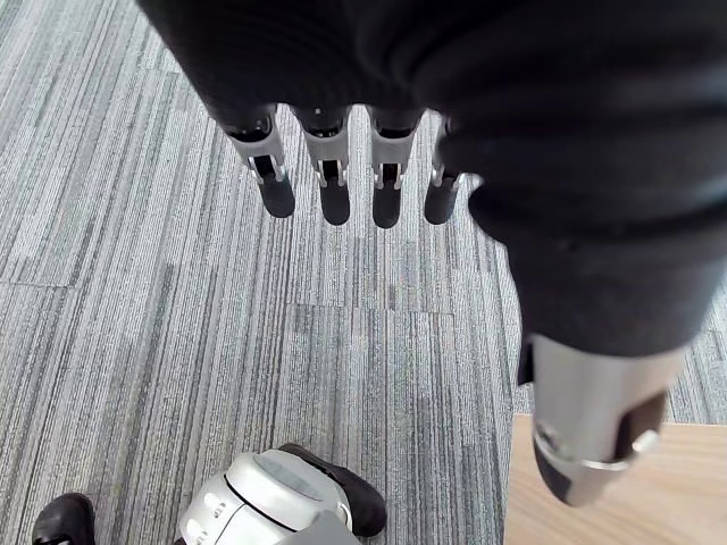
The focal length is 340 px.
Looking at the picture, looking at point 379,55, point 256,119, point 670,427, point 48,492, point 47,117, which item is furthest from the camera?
point 47,117

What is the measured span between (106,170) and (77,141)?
0.077 meters

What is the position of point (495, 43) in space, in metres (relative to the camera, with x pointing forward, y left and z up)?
(0.042, -0.015, 0.029)

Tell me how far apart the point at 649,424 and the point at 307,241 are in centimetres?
61.2

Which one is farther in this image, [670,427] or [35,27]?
[35,27]

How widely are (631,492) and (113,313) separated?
2.292 ft

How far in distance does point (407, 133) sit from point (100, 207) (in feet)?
2.131

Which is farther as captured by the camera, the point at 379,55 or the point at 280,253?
the point at 280,253

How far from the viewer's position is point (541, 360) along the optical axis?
0.212 feet

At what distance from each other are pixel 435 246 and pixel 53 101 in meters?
0.745

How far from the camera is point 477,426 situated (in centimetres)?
60.4

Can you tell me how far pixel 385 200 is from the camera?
172 millimetres

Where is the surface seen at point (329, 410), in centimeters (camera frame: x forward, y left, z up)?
(56.1, 7.1, -20.8)

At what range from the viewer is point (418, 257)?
26.76 inches

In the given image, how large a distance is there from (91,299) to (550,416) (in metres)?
0.659

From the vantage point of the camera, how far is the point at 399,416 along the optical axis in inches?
22.90

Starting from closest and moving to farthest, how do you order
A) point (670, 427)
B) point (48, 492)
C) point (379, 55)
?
point (379, 55), point (670, 427), point (48, 492)

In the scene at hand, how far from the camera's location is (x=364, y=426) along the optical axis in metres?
0.565

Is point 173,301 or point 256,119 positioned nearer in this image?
point 256,119

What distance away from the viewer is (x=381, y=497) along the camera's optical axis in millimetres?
534

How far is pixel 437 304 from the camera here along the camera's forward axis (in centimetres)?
65.8

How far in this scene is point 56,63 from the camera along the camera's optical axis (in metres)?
0.638

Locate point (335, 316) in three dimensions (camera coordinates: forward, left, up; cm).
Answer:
(60.9, 6.7, -6.0)
